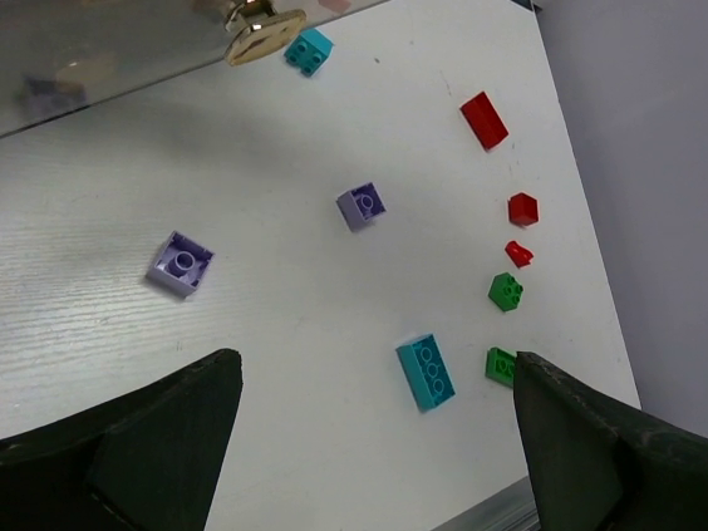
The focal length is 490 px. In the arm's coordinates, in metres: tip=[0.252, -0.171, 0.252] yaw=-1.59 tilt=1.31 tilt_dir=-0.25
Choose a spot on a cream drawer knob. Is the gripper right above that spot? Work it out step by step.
Cream drawer knob: at (265, 35)
Where the gripper would land: (150, 422)
Gap right in the picture ~ -0.034 m, after correcting for the viewing angle (in raw pixels, the point is right of the landing spot)
Gap up in the picture ~ 0.137 m
Picture right, in the arm's axes = (cos(yaw), sin(yaw)) = (cos(-1.59), sin(-1.59)) = (-0.019, -1.000)
Picture up, in the arm's axes = (-sin(yaw), cos(yaw)) = (1.000, -0.019)
Move = gap right * picture right + gap up * picture up = -0.034 * (-0.019, -1.000) + 0.137 * (1.000, -0.019) = (0.138, 0.031) m
New position = tip + move = (0.252, -0.171) + (0.138, 0.031) = (0.390, -0.140) m
Length of the move = sqrt(0.138**2 + 0.031**2) = 0.141 m
Lined up (within 0.02 m)? 0.141 >= 0.02, so no
